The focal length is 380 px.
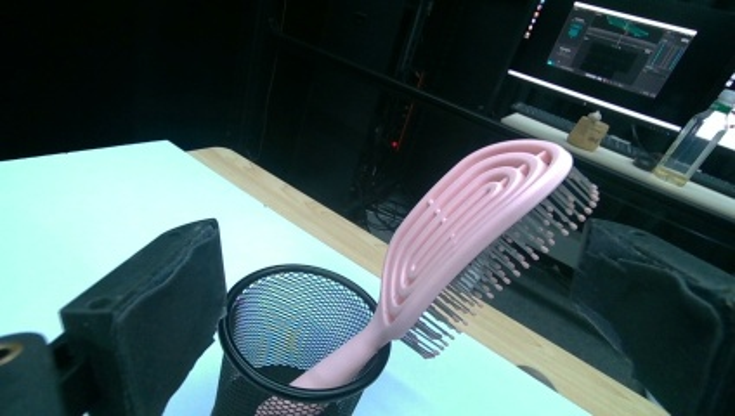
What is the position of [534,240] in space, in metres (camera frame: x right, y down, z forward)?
(0.067, 0.013, 0.151)

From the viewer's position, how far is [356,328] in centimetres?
23.6

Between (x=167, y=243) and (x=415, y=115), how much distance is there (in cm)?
199.3

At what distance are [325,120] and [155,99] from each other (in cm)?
60.7

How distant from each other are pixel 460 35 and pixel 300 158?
91.5 cm

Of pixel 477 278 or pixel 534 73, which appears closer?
pixel 477 278

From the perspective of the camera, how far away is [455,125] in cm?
172.4

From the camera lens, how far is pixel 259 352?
0.253m

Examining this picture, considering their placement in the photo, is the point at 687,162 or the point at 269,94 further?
the point at 269,94

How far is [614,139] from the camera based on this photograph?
132.1cm

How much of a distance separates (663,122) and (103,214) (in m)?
1.574

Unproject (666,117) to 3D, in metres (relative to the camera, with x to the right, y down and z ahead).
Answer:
(1.013, -0.307, 1.264)

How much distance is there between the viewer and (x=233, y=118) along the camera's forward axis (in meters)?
1.406

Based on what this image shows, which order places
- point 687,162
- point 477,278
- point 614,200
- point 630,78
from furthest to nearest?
1. point 614,200
2. point 630,78
3. point 687,162
4. point 477,278

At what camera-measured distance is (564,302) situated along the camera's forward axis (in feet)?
5.813

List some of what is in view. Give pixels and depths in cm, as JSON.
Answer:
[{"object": "brush handle", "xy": [347, 359], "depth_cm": 19.9}, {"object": "cup", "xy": [297, 347], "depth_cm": 26.3}]

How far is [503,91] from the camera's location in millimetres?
1442

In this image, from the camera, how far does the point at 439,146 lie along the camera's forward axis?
1.813 m
